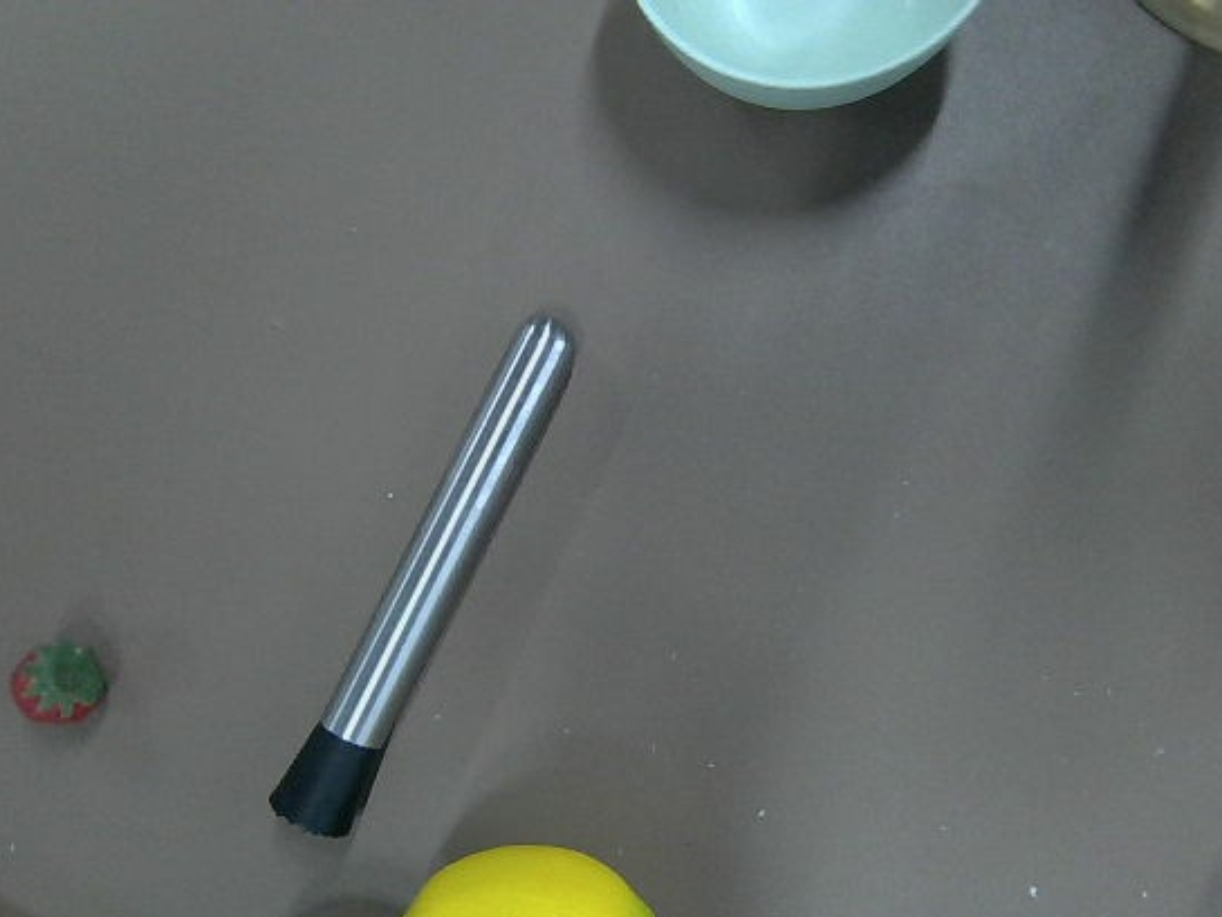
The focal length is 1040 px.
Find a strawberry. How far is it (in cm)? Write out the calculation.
Location: (59, 684)
Endpoints: (50, 644), (66, 723)
Size in pixels = √((66 - 50)² + (723 - 644)²) = 81 px
Real size ≈ 3.1 cm
Depth = focal length · real size / size in pixels = 1040 · 3.1 / 81 = 39.8 cm
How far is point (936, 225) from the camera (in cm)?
38.5
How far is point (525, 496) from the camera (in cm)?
39.8
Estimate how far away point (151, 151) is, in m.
0.431
